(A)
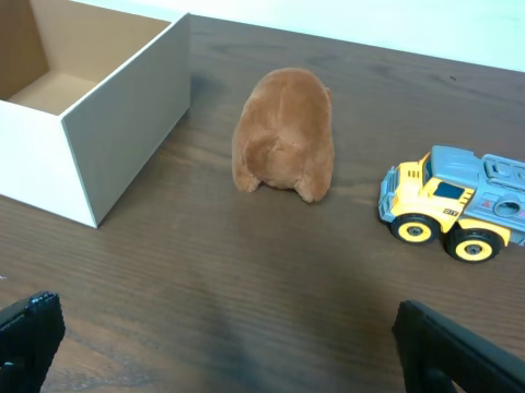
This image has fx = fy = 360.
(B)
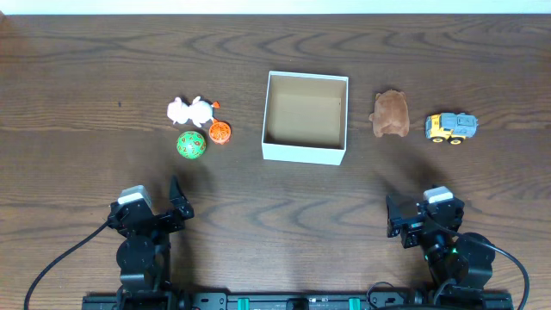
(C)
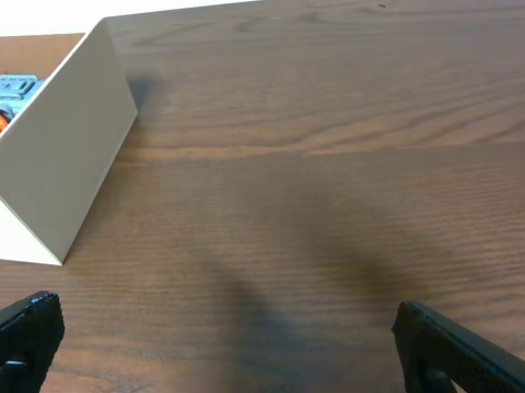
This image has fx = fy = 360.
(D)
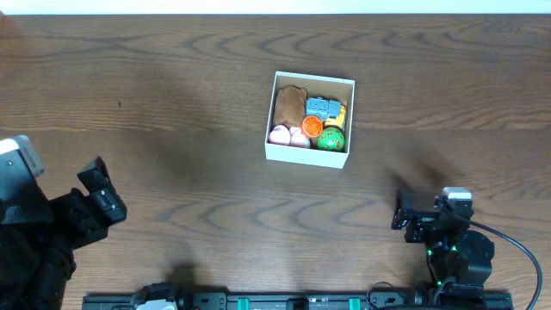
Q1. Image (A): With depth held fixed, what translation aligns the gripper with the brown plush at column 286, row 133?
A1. 4.4 cm to the right, then 0.3 cm up

